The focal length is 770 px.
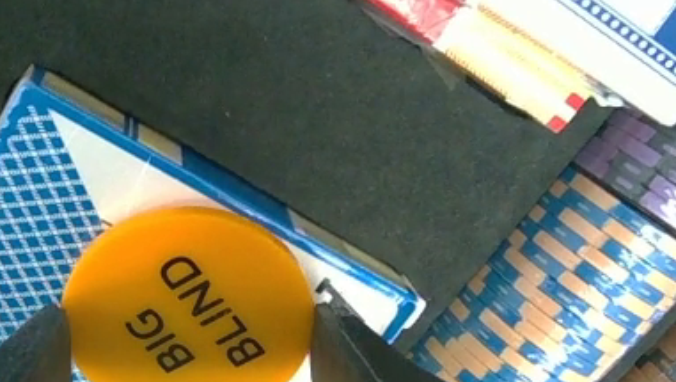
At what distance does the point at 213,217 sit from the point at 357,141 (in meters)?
0.035

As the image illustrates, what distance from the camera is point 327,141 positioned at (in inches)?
6.05

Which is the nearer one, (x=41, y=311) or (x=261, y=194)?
(x=41, y=311)

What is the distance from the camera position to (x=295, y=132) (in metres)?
0.151

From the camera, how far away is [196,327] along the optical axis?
14.6 cm

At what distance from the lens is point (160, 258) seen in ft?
0.454

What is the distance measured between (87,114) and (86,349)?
0.153ft

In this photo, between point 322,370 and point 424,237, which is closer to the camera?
point 322,370

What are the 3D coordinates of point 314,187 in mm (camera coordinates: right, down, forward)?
(-5, -1, 157)

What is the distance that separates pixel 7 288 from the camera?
5.51 inches

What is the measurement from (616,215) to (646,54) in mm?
43

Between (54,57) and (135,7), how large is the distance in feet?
0.057

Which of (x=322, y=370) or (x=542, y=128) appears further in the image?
(x=542, y=128)

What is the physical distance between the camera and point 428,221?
16.6cm

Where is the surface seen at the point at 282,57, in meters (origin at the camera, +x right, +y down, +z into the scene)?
(-0.011, -0.025, 0.145)

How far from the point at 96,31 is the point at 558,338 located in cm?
11.1

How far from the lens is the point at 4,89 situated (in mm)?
134

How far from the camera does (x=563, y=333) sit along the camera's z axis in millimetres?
167

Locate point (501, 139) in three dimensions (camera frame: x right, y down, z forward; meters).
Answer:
(0.032, -0.010, 0.163)

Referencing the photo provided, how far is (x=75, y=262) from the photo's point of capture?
0.452 ft

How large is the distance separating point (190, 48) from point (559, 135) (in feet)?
0.253
